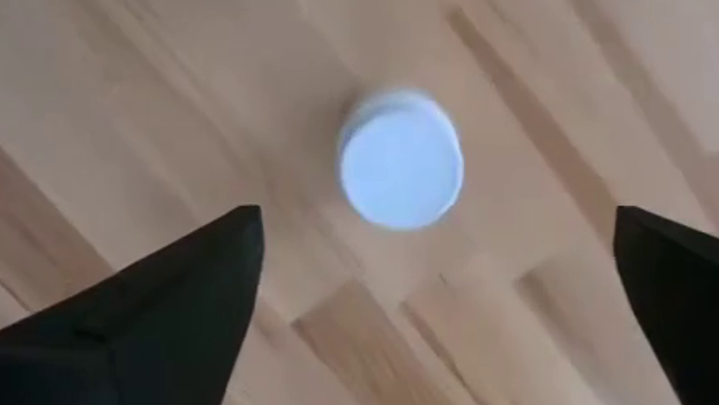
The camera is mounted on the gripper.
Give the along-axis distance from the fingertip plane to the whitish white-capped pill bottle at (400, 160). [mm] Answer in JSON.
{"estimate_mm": 46}
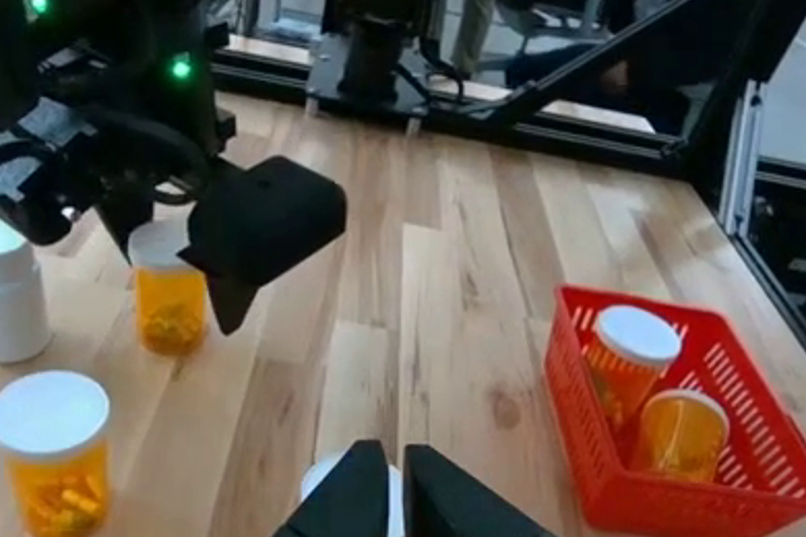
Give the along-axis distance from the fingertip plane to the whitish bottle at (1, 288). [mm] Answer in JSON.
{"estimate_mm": 231}
